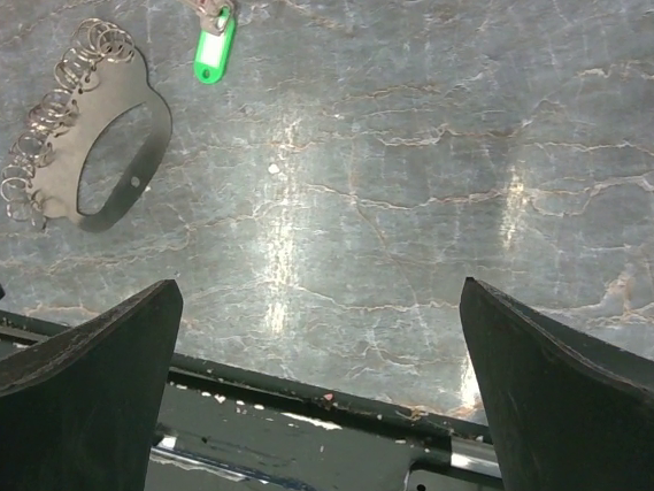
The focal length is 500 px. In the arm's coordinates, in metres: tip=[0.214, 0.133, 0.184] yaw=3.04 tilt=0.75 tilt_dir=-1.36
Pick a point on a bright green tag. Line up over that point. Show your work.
Bright green tag: pixel (214, 43)
Going straight down, the gripper lands at: (396, 214)
Error right in the picture ≈ -0.117 m
Error up in the picture ≈ 0.109 m
Picture right, in the arm's axes = (cos(yaw), sin(yaw)) = (cos(3.04), sin(3.04)) = (-0.995, 0.101)
Picture up, in the arm's axes = (-sin(yaw), cos(yaw)) = (-0.101, -0.995)
Move = error right × picture right + error up × picture up = -0.117 × (-0.995, 0.101) + 0.109 × (-0.101, -0.995) = (0.105, -0.120) m
Goal = tip + move = (0.214, 0.133) + (0.105, -0.120) = (0.319, 0.013) m
Length of the move = √(0.105² + (-0.120)²) = 0.159 m
Lined up before moving (within 0.02 m)? 0.159 ≥ 0.02, so no
